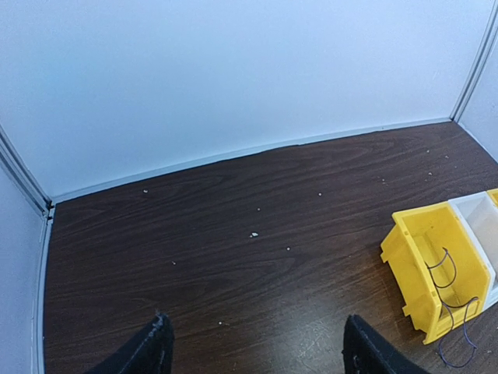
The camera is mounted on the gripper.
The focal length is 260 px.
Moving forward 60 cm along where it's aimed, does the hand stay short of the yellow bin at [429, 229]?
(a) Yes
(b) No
b
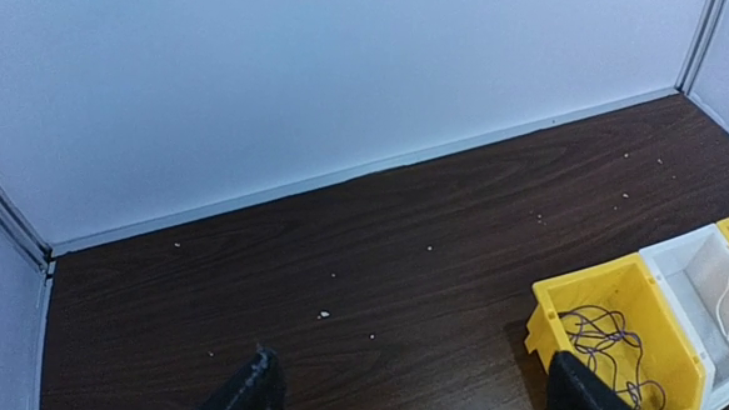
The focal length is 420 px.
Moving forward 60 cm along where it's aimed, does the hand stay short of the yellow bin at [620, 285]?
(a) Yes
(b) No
b
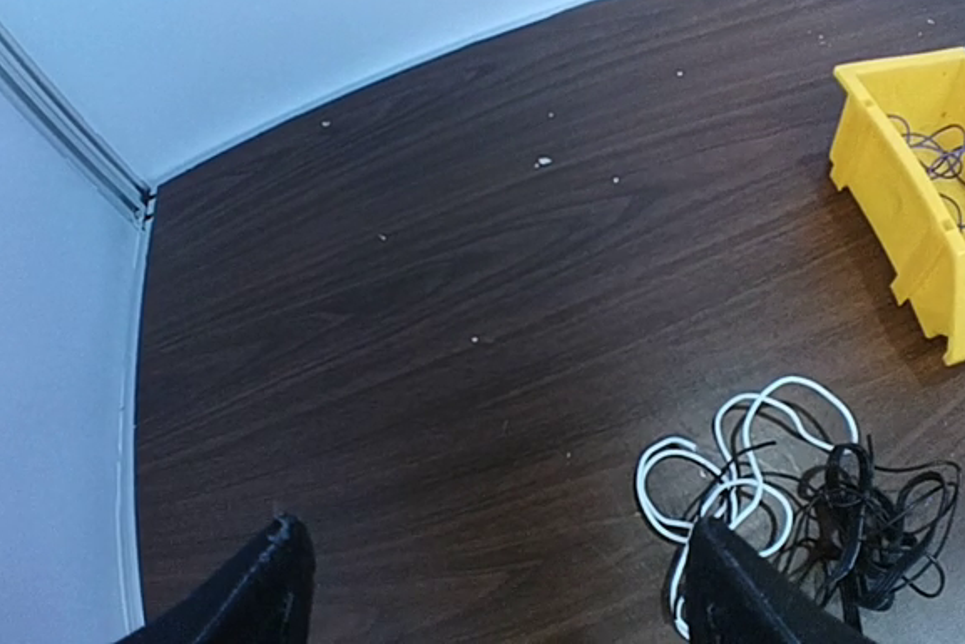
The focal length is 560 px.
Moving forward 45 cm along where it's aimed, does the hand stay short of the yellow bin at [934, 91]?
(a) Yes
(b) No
b
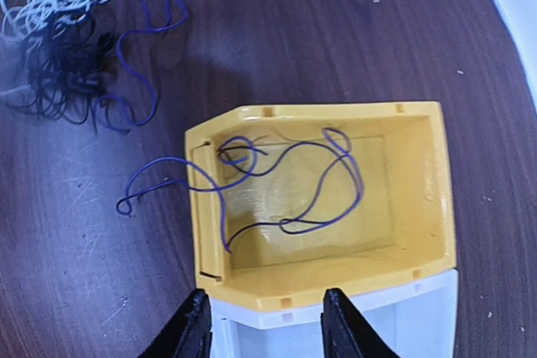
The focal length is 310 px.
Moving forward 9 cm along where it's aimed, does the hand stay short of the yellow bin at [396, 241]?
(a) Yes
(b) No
a
